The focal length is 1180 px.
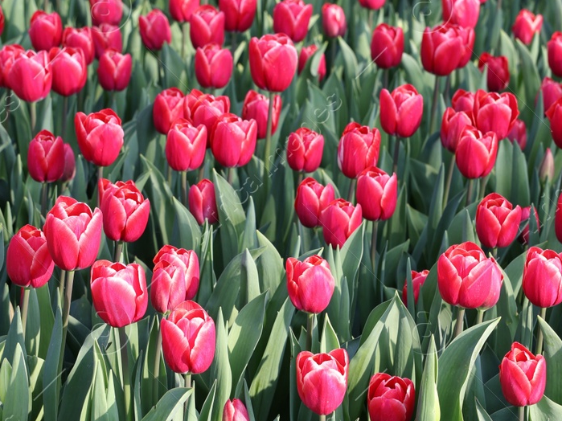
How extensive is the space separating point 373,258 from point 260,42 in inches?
21.1

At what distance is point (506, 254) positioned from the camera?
2410 mm

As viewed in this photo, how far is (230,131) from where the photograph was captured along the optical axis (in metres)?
2.16

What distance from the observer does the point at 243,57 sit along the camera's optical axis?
125 inches

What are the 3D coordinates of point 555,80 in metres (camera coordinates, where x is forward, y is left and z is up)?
(2.94, -0.68, 0.32)

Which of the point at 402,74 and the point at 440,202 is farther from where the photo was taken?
the point at 402,74

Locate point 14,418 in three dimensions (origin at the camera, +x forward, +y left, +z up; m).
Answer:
(1.76, 0.40, -0.31)

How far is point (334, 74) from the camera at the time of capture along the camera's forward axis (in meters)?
2.92

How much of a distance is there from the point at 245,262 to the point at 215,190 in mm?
338

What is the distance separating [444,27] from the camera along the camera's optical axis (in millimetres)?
2601

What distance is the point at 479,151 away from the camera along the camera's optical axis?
2.15m

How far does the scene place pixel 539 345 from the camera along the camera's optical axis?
2.02 m

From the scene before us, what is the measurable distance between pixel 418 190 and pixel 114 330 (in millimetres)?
1027

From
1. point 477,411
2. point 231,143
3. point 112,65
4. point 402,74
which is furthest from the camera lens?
point 402,74

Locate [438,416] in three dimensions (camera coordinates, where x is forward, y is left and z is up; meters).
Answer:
(1.76, -0.23, -0.30)

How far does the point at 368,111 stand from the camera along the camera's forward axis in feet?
9.36

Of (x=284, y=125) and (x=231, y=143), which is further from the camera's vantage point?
(x=284, y=125)

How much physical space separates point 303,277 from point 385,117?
0.71 meters

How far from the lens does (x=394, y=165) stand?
2.58 m

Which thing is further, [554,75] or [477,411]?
[554,75]

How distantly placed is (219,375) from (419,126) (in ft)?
3.97

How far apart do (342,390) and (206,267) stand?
1.76 feet

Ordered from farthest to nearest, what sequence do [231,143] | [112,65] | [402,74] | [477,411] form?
[402,74] > [112,65] > [231,143] > [477,411]
